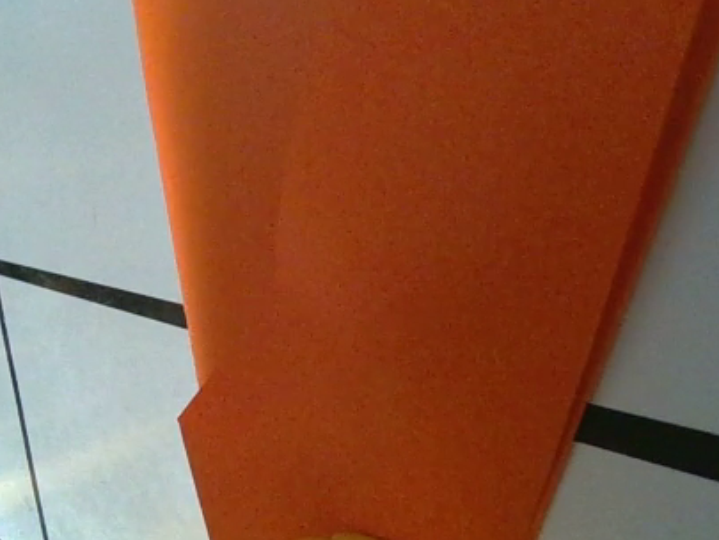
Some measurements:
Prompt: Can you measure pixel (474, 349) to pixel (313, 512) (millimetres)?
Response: 37 millimetres

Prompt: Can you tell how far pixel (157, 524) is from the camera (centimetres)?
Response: 13.2 centimetres

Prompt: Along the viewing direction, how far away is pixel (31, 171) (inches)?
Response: 5.5 inches

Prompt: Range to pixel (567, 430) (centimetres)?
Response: 6.5 centimetres

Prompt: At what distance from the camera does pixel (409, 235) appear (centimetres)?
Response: 7.2 centimetres

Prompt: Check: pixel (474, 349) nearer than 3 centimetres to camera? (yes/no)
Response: no

